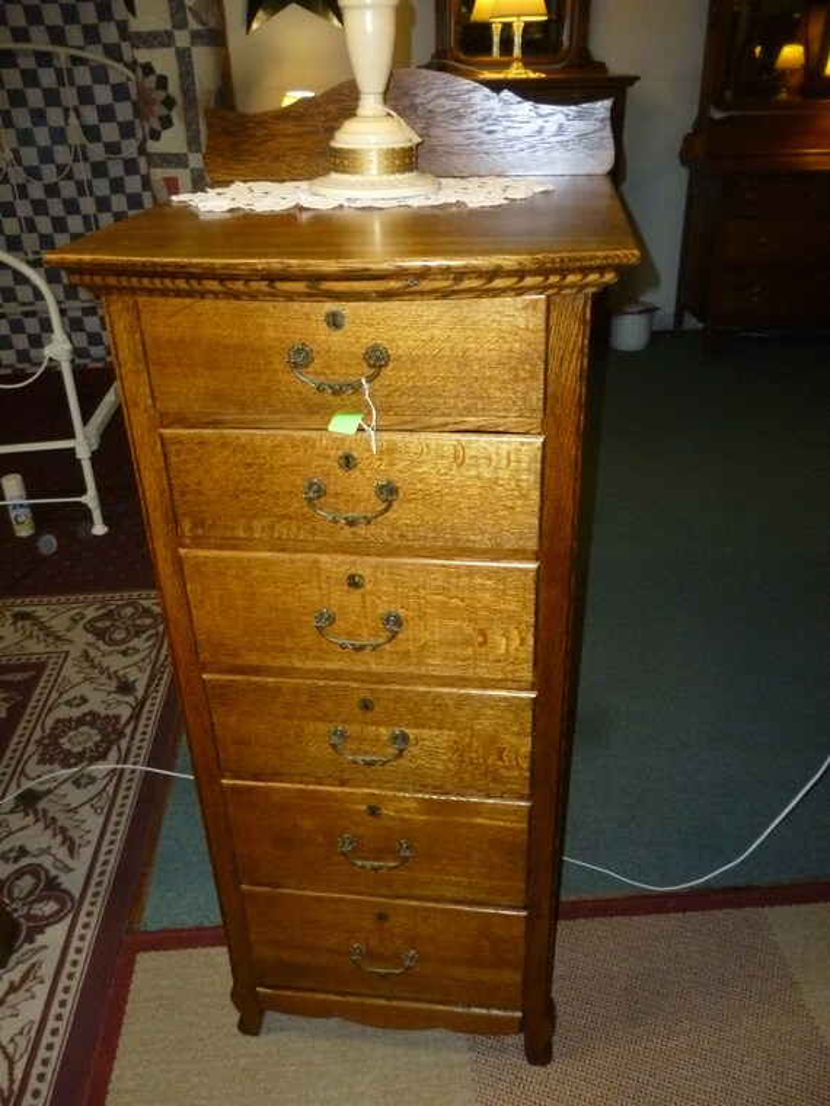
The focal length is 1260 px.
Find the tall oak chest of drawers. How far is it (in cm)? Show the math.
Location: (370, 578)
Edges: (341, 214), (406, 1022)
Apparent size = sqrt((406 - 341)^2 + (1022 - 214)^2) = 811 px
Actual size ≈ 101.0 cm
Depth = focal length * actual size / apparent size = 1260 * 101.0 / 811 = 156.9 cm
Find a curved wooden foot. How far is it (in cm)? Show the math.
Location: (540, 1036)
Edges: (535, 1064), (546, 1004)
Apparent size = sqrt((546 - 535)^2 + (1064 - 1004)^2) = 61 px
Actual size ≈ 9.2 cm
Depth = focal length * actual size / apparent size = 1260 * 9.2 / 61 = 190.0 cm
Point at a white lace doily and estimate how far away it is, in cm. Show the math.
Location: (309, 200)
Edges: (175, 200), (551, 188)
Apparent size = sqrt((551 - 175)^2 + (200 - 188)^2) = 376 px
Actual size ≈ 50.4 cm
Depth = focal length * actual size / apparent size = 1260 * 50.4 / 376 = 168.9 cm
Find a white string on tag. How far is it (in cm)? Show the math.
Location: (373, 422)
Edges: (364, 377), (374, 451)
Apparent size = sqrt((374 - 364)^2 + (451 - 377)^2) = 75 px
Actual size ≈ 8.8 cm
Depth = focal length * actual size / apparent size = 1260 * 8.8 / 75 = 147.8 cm
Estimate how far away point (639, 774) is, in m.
2.51
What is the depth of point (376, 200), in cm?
163.0
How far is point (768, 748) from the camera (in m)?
2.57
